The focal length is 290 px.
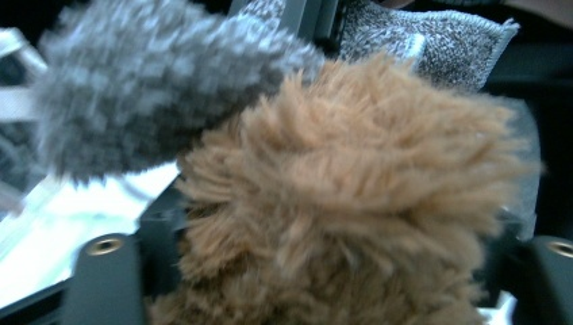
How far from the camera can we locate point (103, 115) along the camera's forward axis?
79mm

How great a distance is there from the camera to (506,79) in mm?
303

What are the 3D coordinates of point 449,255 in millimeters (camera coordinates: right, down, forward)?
(36, 20, 64)

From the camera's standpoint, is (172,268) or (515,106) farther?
(515,106)

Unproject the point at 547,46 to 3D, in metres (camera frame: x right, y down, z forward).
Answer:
(0.282, -0.125, 0.314)

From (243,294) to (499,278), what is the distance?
63 mm

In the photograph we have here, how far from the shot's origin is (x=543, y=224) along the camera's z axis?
408 mm

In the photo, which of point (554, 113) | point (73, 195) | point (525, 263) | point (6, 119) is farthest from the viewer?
point (73, 195)

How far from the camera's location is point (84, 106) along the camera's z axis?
0.261ft

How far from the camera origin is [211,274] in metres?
0.071

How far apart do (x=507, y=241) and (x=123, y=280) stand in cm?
8.6

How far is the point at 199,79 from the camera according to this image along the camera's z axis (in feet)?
0.250

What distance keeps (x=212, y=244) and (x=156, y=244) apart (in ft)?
0.046

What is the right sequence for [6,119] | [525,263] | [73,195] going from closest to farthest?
[525,263] → [6,119] → [73,195]

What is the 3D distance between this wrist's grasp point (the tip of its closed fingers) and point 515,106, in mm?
317

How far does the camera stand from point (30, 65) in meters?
0.173

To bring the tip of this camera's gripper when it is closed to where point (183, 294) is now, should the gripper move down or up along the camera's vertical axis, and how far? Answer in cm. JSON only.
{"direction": "down", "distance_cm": 2.5}

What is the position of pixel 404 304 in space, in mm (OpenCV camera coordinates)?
(27, 32, 67)

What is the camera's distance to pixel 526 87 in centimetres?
29.5

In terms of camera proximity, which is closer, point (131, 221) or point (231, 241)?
point (231, 241)

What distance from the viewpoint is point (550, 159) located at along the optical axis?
34.8 cm

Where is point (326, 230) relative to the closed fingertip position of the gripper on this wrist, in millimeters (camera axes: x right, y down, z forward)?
(-1, 8, -49)

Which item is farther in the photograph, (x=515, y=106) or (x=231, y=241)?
(x=515, y=106)

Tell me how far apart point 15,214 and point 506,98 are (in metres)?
0.559

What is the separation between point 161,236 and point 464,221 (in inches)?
2.80

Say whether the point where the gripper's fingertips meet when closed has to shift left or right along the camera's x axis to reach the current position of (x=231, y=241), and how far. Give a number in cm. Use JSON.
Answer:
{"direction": "left", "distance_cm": 2.3}

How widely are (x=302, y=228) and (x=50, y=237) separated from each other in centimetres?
37.7
